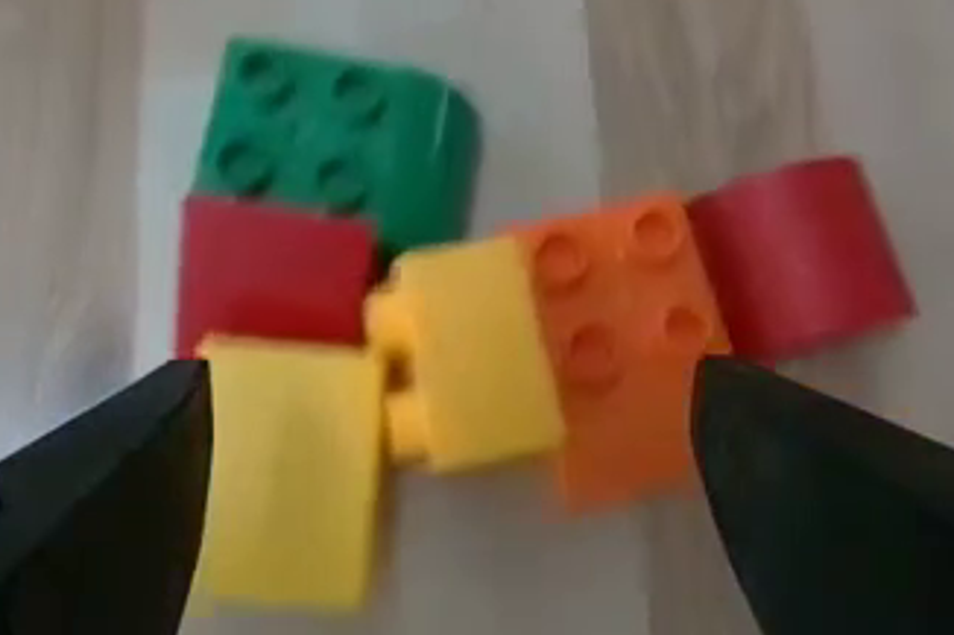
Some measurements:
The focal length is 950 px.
Would a person carrying the orange block at column 630, row 320 over to the green block at column 337, row 133 have to move it toward the right or the left side of the photo?
Answer: left
From what you can see on screen, is the orange block at column 630, row 320 up or down from the green block at column 337, row 133?
Answer: down
Would moving the gripper ahead by 3 centimeters carry its fingertips past the green block at column 337, row 133? (Y/N)
Answer: N
